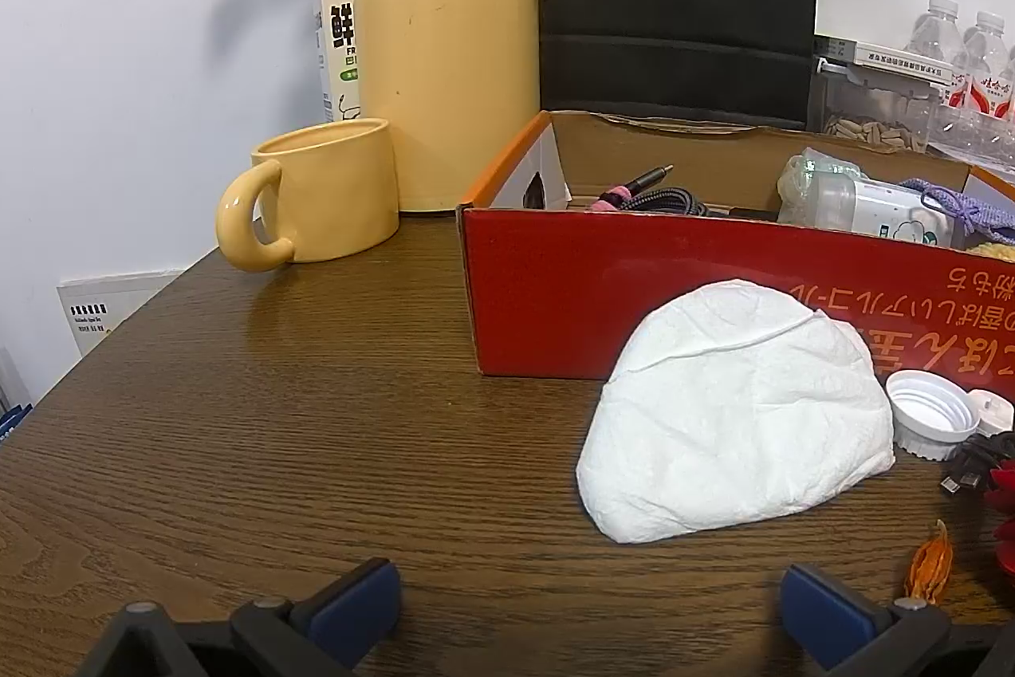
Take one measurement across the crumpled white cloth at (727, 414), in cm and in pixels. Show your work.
True span ≈ 7.9 cm
Edges: (703, 285), (748, 523)
Apparent span = √((748 - 703)² + (523 - 285)²) = 242 px
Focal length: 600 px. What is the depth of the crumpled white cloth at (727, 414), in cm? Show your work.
Distance from the camera = focal length × true span / apparent span = 600 × 7.9 / 242 = 19.6 cm
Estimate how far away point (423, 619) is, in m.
0.15
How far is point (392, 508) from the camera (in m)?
0.18
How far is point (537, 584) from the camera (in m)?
0.16
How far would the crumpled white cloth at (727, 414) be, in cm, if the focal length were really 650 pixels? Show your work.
Distance from the camera = focal length × true span / apparent span = 650 × 7.9 / 242 = 21.2 cm
